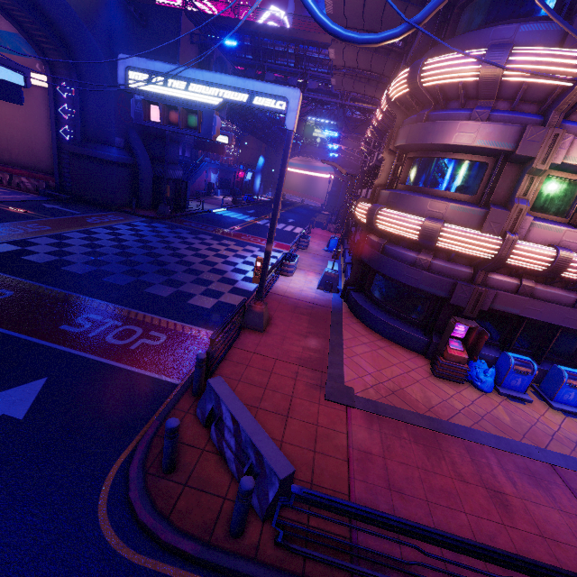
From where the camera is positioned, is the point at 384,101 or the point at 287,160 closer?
the point at 287,160

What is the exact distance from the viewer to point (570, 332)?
34.2 feet

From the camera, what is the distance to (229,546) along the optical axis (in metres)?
4.15

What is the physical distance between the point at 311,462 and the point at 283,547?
1551 mm

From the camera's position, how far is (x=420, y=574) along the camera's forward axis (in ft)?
13.1

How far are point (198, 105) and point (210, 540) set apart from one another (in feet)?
32.3

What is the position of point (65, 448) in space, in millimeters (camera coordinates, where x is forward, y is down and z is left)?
(5145, 2854, 3979)

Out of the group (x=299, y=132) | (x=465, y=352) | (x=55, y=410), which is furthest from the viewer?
(x=299, y=132)

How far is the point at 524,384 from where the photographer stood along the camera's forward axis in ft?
30.8

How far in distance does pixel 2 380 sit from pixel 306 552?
697cm

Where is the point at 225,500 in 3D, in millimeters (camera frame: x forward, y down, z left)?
(4711, 3467, 1023)

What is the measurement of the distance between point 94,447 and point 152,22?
81.7 feet

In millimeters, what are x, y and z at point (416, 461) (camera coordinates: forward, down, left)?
(6227, 3726, -2753)

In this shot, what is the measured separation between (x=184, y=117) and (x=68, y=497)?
909 cm

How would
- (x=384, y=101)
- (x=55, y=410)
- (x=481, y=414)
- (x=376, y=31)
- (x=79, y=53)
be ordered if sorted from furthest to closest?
1. (x=79, y=53)
2. (x=376, y=31)
3. (x=384, y=101)
4. (x=481, y=414)
5. (x=55, y=410)

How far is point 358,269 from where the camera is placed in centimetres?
1392

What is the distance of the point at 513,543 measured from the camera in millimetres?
5035

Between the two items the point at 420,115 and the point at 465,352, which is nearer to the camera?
the point at 465,352

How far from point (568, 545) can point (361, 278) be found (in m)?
10.3

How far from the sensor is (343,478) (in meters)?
5.50

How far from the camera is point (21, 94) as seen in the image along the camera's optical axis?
13367 mm

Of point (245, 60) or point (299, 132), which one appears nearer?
point (245, 60)

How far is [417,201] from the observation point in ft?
33.0
